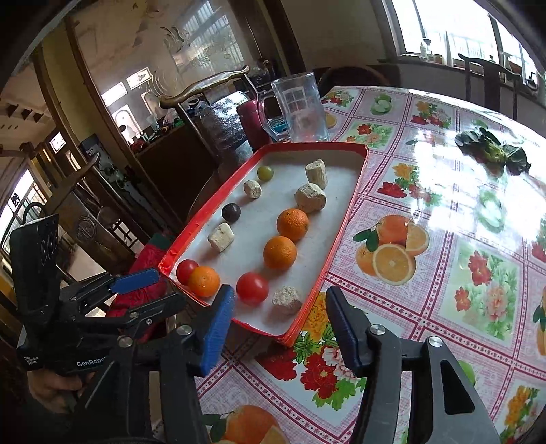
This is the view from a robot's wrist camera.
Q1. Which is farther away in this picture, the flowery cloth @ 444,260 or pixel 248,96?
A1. Pixel 248,96 is more distant.

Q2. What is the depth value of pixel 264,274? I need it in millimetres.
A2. 223 millimetres or so.

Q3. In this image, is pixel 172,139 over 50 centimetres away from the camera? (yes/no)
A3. Yes

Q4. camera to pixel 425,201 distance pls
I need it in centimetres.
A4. Maybe 21.6 centimetres.

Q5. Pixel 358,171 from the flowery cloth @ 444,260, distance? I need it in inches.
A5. approx 7.1 inches

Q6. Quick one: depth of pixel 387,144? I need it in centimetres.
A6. About 32.1 centimetres.

